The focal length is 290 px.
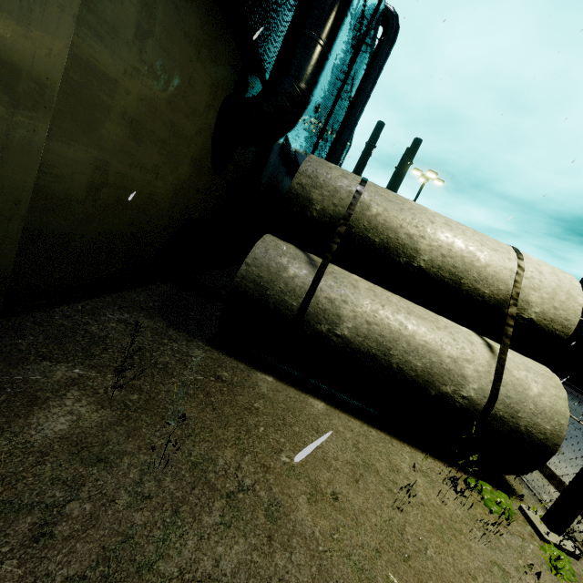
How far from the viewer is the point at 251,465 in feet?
9.53

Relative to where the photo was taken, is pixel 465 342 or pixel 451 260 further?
pixel 451 260

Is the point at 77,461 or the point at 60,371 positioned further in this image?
the point at 60,371

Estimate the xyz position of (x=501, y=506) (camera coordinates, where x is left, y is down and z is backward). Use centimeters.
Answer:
(-275, 282, -381)

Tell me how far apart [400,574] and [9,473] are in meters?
3.15

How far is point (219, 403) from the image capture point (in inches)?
140

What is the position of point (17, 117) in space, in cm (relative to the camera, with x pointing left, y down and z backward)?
(243, -155, -259)

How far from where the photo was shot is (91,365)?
10.5 feet

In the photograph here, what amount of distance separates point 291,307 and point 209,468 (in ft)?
7.92

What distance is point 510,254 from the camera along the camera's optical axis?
5.25 meters

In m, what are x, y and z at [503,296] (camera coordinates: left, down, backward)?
(-3.66, 0.09, -5.03)

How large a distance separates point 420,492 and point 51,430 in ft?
13.3

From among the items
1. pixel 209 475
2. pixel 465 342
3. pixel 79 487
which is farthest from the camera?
pixel 465 342

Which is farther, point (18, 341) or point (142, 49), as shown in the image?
point (142, 49)

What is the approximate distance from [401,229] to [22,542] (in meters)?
5.51

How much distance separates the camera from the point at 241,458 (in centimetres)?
292

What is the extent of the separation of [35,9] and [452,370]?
6065 mm

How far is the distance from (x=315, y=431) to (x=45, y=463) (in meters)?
2.81

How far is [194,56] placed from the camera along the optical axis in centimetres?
459

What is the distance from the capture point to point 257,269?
4582mm

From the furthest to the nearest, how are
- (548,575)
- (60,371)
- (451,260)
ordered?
(451,260), (548,575), (60,371)

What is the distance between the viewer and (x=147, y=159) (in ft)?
15.3

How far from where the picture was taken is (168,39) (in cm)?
398
